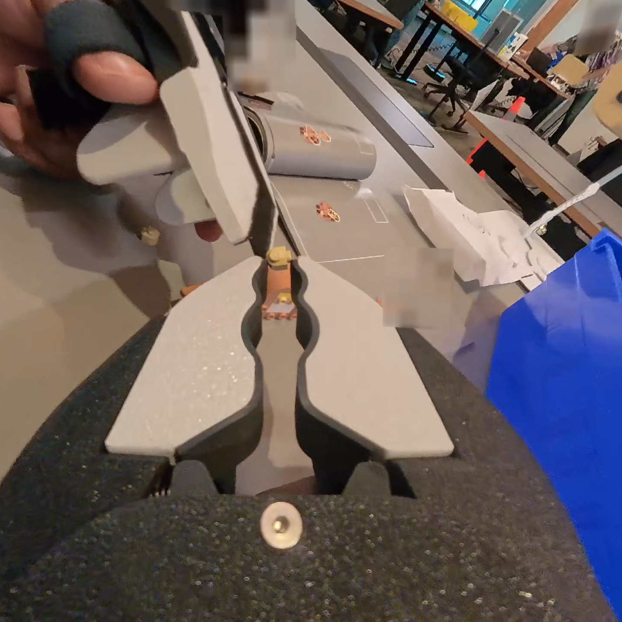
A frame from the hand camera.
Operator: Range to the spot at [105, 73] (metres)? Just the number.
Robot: 0.102
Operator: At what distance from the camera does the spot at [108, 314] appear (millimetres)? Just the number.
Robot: 159
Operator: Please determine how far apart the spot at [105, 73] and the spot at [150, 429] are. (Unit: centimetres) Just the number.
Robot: 11.3
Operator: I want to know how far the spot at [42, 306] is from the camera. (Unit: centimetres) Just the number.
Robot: 14.6
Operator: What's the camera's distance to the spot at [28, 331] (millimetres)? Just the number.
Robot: 138
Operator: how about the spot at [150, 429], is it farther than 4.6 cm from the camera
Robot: Yes.
